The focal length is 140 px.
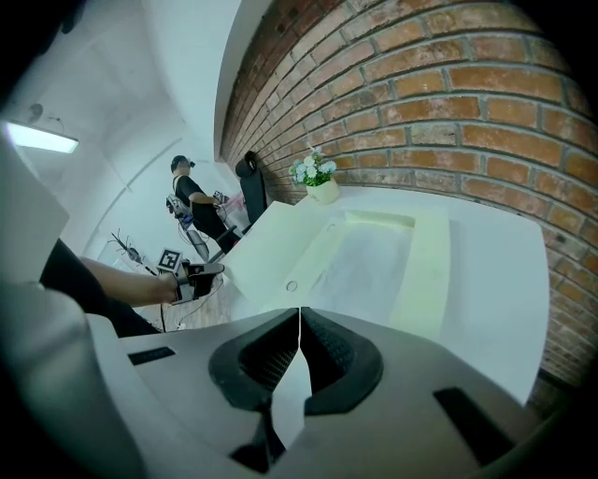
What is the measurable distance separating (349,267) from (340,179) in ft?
1.377

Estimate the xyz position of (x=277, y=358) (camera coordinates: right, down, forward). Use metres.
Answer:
(-0.015, 0.078, 0.077)

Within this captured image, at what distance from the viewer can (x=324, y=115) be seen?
1.264ft

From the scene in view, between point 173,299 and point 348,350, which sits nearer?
point 348,350

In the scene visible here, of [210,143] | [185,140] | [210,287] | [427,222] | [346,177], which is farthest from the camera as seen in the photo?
[185,140]

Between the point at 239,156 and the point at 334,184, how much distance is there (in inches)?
53.06

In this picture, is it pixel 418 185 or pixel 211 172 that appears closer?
pixel 418 185

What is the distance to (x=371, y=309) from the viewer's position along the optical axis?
0.208 metres

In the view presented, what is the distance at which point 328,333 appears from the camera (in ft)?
0.238

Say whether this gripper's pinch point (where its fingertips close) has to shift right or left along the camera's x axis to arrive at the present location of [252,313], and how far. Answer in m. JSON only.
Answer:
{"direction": "left", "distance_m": 0.108}

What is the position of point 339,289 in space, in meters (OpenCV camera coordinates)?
(0.079, 0.096, 0.264)

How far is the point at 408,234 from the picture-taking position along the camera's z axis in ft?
0.869

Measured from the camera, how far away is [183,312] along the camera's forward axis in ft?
6.079

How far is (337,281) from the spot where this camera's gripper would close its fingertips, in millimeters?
195

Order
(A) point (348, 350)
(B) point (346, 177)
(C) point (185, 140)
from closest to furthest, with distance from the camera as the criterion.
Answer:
(A) point (348, 350) < (B) point (346, 177) < (C) point (185, 140)

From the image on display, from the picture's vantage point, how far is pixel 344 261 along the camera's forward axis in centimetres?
30.5

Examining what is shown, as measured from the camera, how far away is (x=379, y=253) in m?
0.274

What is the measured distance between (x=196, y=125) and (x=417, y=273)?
7.066ft

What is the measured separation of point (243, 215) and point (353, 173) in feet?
8.408

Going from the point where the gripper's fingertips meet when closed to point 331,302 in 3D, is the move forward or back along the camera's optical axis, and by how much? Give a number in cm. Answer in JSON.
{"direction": "forward", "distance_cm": 14.7}

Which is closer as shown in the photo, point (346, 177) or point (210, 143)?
point (346, 177)

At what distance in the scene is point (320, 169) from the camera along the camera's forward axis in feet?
1.403

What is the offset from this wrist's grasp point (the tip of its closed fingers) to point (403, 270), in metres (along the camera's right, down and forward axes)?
(0.197, 0.003, 0.117)

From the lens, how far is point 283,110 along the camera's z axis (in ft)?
1.594

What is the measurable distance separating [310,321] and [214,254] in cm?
292.8

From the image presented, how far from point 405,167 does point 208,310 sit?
2.333 m

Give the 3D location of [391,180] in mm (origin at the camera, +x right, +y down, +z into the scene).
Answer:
(292, -190, 381)
